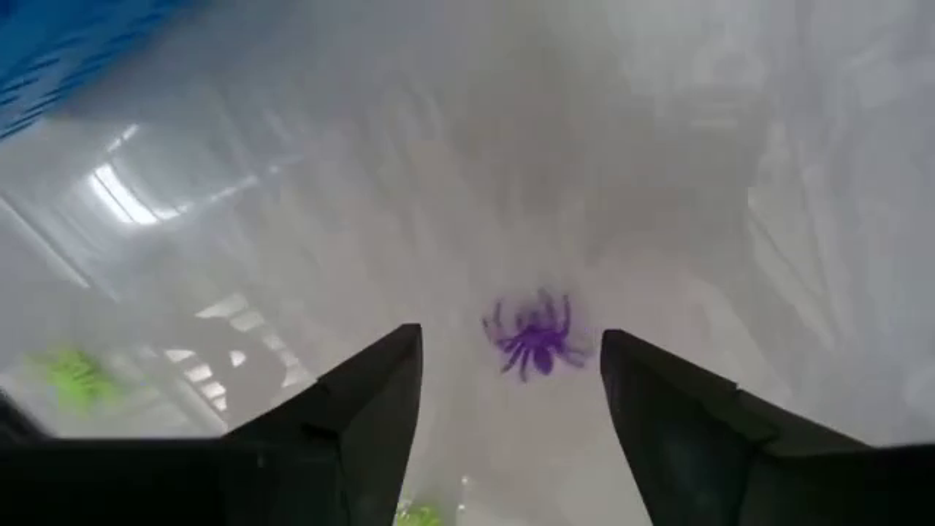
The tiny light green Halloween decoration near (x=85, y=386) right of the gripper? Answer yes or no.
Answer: no
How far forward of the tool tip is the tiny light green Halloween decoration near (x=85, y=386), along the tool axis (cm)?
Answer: 6.5 cm from the fingertips.
